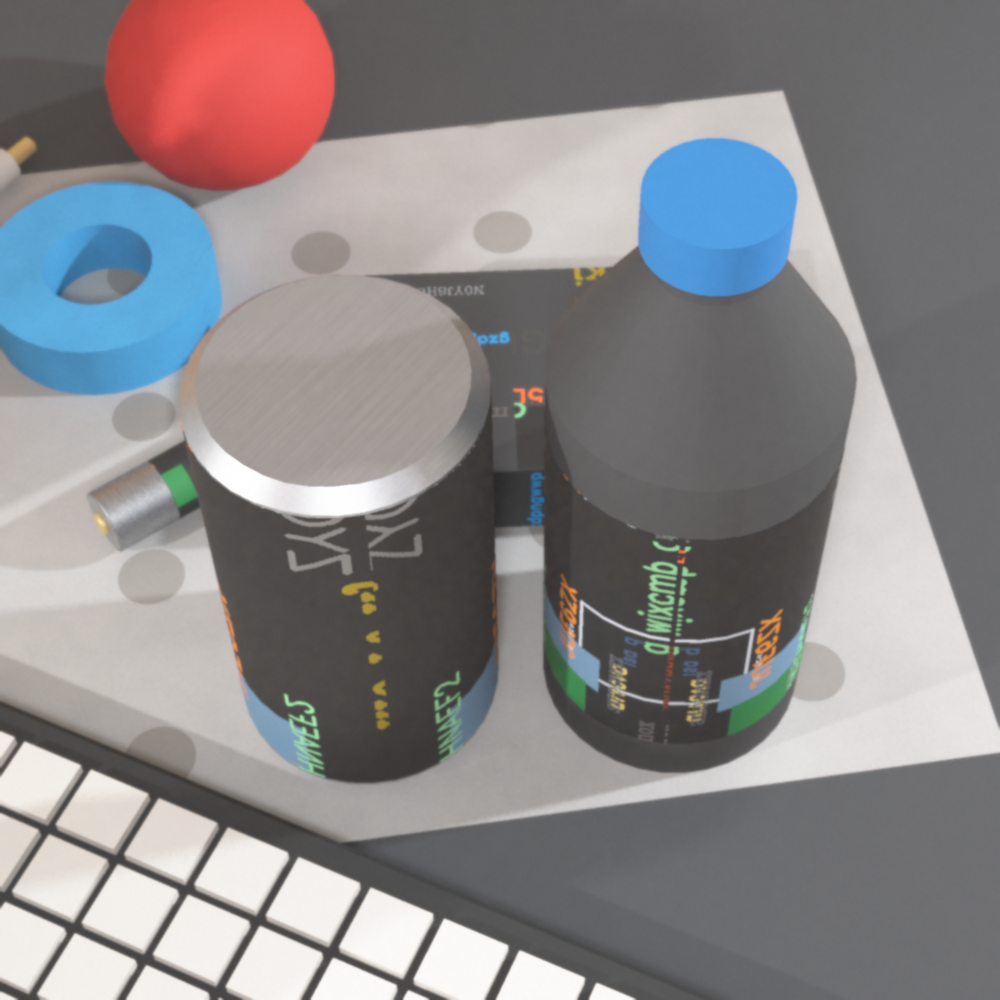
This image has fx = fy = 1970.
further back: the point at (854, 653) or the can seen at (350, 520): point at (854, 653)
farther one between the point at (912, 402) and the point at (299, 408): point at (912, 402)
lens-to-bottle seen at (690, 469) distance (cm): 40
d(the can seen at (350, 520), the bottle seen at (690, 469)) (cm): 7
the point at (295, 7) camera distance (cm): 59
